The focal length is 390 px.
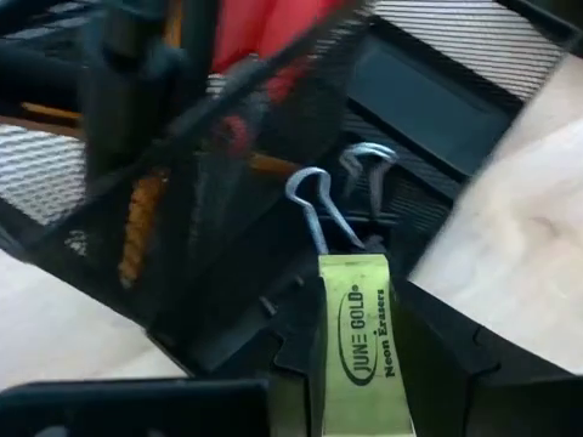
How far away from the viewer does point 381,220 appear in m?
0.17

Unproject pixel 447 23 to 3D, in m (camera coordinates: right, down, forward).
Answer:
(0.097, -0.122, 0.238)

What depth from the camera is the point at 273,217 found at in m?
0.17

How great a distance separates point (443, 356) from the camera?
0.213 ft

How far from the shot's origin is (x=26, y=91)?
8.5cm

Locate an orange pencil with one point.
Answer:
[147,217]

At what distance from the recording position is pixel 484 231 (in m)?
0.18

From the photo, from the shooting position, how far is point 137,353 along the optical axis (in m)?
0.15

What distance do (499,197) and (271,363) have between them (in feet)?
0.55

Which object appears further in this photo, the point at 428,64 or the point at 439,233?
the point at 428,64

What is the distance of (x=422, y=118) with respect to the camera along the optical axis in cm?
20.5

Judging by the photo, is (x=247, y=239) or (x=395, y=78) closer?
(x=247, y=239)

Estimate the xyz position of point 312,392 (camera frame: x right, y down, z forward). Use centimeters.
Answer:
(0.4, 2.9, 6.6)

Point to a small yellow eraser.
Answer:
[355, 346]

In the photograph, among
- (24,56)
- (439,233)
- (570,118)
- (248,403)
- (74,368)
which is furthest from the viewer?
(570,118)

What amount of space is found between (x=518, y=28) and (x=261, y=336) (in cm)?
26.7

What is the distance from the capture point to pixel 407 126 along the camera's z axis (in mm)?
202

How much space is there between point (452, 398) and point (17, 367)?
15.7 centimetres

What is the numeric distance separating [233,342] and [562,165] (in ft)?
0.61
